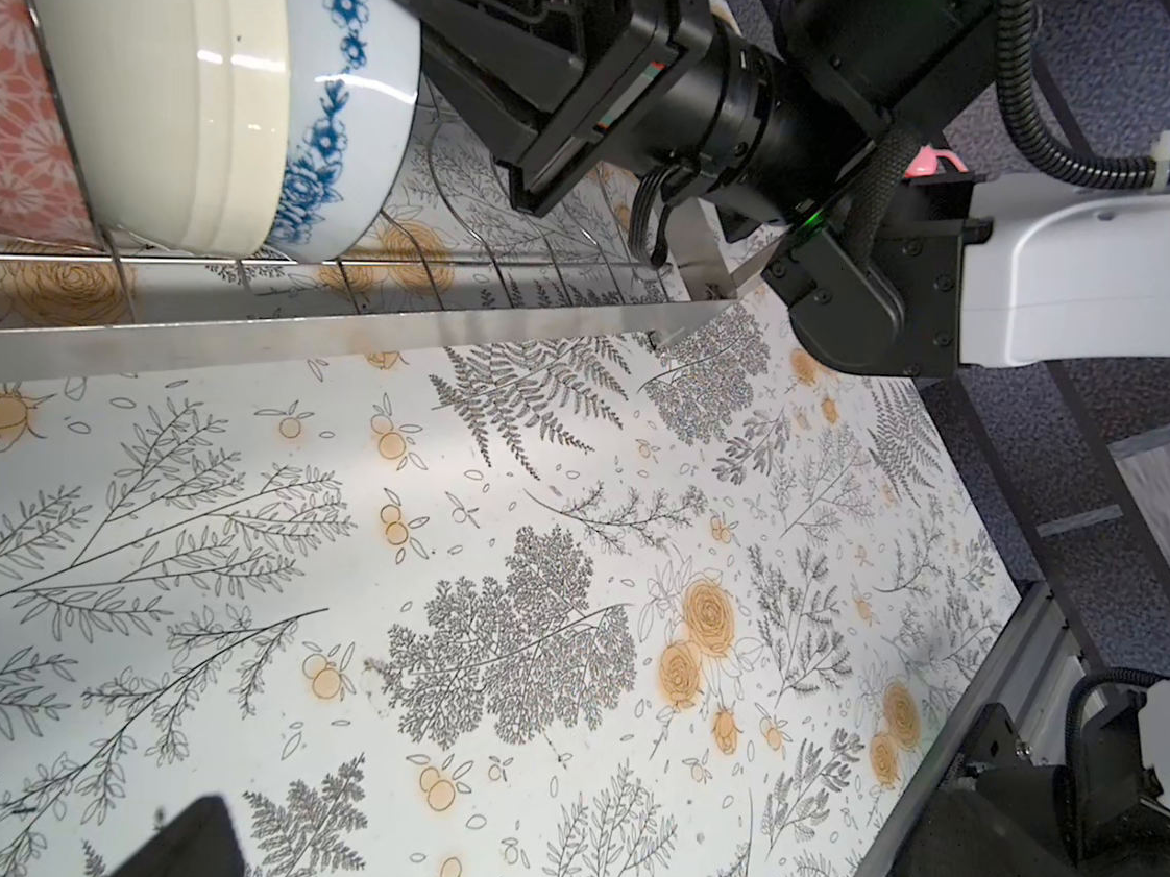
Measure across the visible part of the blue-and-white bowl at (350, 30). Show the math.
Actual size ≈ 3.7 cm
Opposite edges: (291, 63), (419, 60)
Size in the image = sqrt((419 - 291)^2 + (63 - 60)^2) = 128 px
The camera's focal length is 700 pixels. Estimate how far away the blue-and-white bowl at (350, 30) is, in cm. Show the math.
Depth = focal length * actual size / size in the image = 700 * 3.7 / 128 = 20.2 cm
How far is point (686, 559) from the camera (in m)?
0.40
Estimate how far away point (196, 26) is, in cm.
17.4
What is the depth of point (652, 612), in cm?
36.6
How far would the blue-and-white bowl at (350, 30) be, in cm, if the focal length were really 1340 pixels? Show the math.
Depth = focal length * actual size / size in the image = 1340 * 3.7 / 128 = 38.7 cm
